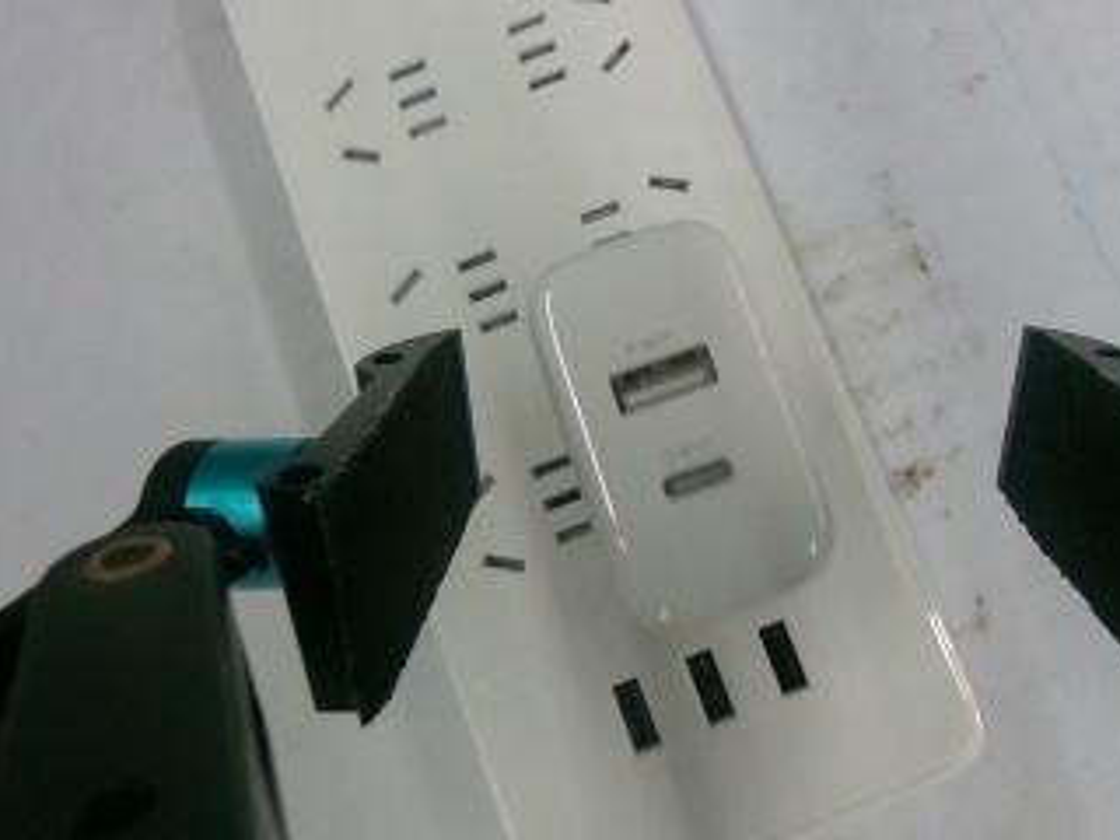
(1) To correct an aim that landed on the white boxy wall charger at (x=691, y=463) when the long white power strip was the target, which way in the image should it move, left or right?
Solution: left
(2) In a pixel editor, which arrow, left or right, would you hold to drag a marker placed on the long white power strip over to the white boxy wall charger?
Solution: right
